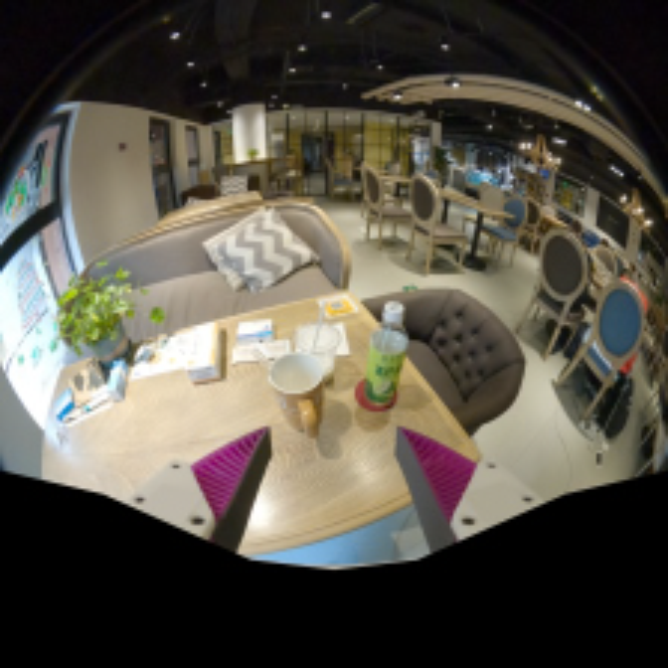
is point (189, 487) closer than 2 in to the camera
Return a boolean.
false
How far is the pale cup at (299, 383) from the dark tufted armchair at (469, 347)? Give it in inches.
26.8 in
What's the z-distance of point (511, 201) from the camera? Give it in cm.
240.6 cm
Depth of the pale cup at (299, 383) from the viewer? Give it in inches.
17.9 in
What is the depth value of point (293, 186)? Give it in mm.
4807 mm
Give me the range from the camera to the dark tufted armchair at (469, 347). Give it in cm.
85.6 cm
